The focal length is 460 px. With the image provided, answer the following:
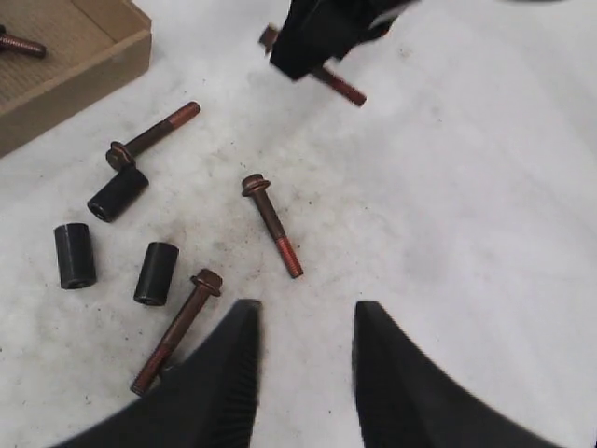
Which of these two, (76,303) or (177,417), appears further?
(76,303)

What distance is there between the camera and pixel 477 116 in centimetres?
41.5

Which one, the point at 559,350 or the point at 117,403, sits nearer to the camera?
the point at 117,403

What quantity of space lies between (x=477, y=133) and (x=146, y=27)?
0.28 m

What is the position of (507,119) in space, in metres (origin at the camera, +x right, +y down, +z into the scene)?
(0.191, -0.078, 0.424)

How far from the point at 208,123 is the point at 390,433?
28.2cm

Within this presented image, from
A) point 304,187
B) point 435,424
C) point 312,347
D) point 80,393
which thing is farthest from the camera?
point 304,187

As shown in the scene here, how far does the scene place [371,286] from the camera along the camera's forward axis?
0.32 m

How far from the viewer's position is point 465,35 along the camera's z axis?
45.9 cm

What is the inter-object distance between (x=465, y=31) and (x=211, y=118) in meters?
0.28

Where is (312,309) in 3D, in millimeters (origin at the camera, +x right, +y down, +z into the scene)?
(8, 68, 295)

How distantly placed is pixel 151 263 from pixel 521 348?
0.850 ft

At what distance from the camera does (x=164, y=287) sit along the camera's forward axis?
0.26 meters

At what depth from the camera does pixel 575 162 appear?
425 millimetres

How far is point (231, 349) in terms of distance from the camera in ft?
0.29

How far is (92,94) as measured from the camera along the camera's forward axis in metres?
0.30

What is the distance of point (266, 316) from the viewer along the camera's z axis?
285 millimetres

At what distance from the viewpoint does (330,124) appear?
0.36 m

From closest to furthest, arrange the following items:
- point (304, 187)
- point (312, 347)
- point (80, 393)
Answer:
point (80, 393) < point (312, 347) < point (304, 187)

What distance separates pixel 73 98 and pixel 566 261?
38.2cm

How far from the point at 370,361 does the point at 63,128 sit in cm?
27.4

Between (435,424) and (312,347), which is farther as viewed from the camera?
(312,347)

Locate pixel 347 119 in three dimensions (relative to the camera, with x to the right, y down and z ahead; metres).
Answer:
(0.039, -0.068, 0.371)
